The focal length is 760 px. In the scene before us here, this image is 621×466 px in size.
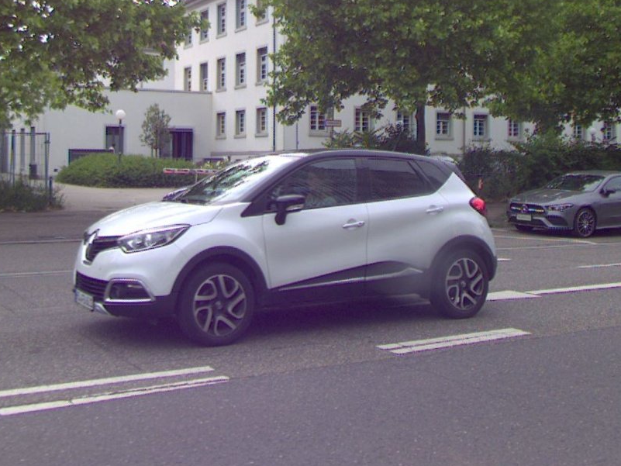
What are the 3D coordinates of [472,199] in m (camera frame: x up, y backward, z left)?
(0.33, -7.70, -1.56)

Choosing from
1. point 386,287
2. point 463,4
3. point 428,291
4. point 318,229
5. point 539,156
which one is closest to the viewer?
point 318,229

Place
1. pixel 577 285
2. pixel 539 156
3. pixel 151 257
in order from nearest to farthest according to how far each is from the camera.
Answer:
1. pixel 151 257
2. pixel 577 285
3. pixel 539 156

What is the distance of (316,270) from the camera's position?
21.7 ft

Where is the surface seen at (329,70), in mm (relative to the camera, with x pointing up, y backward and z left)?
(5256, -25656, -611)

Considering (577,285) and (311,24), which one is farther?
(311,24)

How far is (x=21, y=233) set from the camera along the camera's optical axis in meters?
13.8

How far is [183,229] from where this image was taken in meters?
6.13

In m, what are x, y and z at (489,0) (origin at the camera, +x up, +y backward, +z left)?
(6.14, -21.17, -4.86)

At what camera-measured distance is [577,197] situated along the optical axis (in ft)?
58.7

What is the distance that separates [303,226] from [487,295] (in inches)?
86.5

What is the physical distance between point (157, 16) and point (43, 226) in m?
5.28

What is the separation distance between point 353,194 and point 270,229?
1199 millimetres

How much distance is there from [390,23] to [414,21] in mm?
4295

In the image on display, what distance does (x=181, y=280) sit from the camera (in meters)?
6.07

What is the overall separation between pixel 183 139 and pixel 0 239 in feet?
130

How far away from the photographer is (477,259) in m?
7.79

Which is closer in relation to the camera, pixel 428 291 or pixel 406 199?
pixel 406 199

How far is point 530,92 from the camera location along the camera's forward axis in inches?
1155

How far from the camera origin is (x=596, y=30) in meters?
30.2

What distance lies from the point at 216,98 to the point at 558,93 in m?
22.3

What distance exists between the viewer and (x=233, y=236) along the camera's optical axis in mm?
6169

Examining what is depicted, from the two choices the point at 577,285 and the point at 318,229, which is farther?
the point at 577,285
